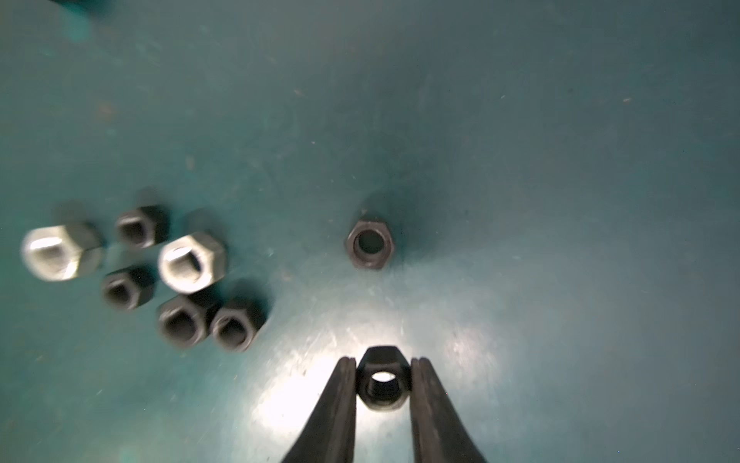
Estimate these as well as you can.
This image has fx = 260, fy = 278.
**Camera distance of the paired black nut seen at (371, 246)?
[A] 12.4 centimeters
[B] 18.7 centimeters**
[A] 12.4 centimeters

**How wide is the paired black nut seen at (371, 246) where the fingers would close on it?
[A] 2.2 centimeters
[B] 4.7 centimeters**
[A] 2.2 centimeters

